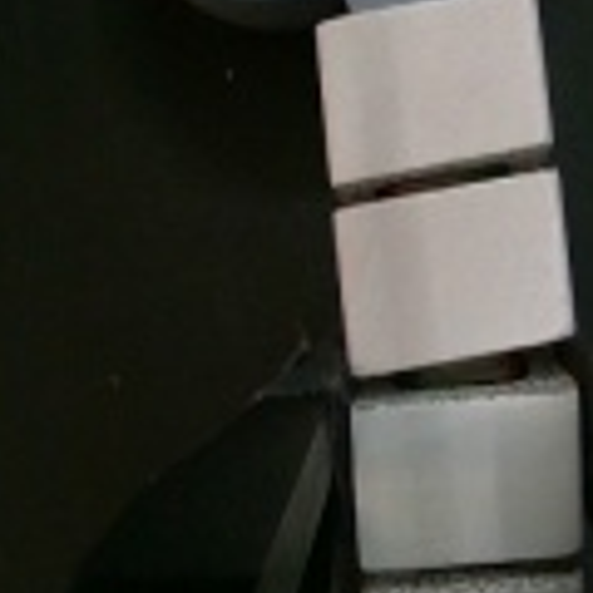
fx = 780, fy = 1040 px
Guess how far the spot at [590, 244] is from the lens. Report lengths in millimeters. Return JSON. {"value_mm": 229}
Report the depth value at the spot at [42, 462]. Report lengths in millimeters. Return JSON. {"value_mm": 264}
The white sushi roll at [447, 249] — depth? Report lengths in millimeters. Return JSON. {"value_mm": 111}
nearer the camera? the spot at [22, 32] or the spot at [555, 2]
Return JSON. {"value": "spot at [555, 2]"}
Guess how far the spot at [210, 91] is from the lens. Report lengths in millimeters. Return JSON. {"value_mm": 264}
Guess how far the spot at [590, 51] is from the lens. Report lengths in millimeters. Return JSON. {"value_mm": 236}
I want to know how far the spot at [145, 432] is from the camera. Report lengths in millimeters. Return JSON. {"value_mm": 256}
